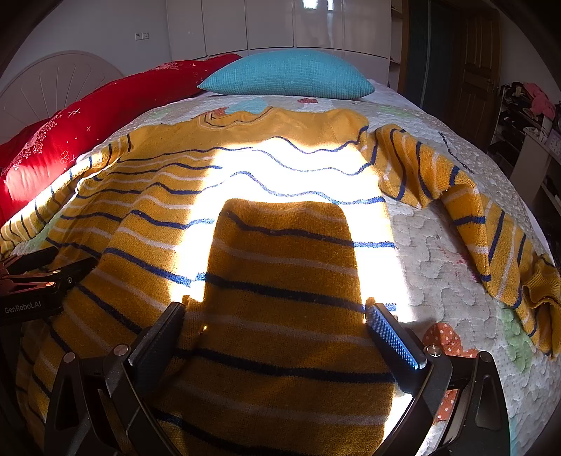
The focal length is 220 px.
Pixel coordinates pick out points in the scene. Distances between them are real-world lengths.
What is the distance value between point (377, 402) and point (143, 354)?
0.102m

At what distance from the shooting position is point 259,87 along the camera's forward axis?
431mm

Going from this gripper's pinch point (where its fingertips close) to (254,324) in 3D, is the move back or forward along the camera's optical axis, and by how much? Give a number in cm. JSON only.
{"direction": "back", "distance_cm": 3.0}

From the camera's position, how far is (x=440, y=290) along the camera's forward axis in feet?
0.355

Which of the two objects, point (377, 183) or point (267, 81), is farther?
point (267, 81)

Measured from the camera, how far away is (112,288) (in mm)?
104

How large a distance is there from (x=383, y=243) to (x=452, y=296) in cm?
6.3

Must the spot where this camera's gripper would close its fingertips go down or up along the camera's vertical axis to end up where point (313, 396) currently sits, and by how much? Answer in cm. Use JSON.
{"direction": "down", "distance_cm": 3.1}

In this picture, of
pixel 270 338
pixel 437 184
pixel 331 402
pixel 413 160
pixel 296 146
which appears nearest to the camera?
pixel 331 402

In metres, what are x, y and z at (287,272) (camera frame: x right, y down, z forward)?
(0.006, 0.017, 0.119)

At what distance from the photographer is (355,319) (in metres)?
0.100

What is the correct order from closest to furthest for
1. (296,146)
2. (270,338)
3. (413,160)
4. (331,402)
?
(331,402) → (270,338) → (413,160) → (296,146)

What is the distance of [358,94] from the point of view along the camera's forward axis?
15.55 inches

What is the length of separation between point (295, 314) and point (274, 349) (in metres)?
0.020

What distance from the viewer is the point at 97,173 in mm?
259

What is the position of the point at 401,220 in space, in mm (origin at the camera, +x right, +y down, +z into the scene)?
(100, -17, 151)

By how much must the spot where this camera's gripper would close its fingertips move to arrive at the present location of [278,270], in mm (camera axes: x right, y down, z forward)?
(0, -21, -10)

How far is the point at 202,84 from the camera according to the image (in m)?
0.425

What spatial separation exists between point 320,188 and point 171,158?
18.6cm

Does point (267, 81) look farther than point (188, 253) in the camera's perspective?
Yes

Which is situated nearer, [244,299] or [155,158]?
[244,299]

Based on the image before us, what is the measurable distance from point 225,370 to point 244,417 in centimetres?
2.4

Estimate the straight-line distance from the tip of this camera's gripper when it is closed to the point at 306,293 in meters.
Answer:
0.026

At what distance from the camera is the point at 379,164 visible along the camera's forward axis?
20.5 cm

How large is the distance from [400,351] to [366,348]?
0.024 meters

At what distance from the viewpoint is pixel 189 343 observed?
9.0 centimetres

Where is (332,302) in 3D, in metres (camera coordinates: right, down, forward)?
(0.029, 0.031, 0.106)
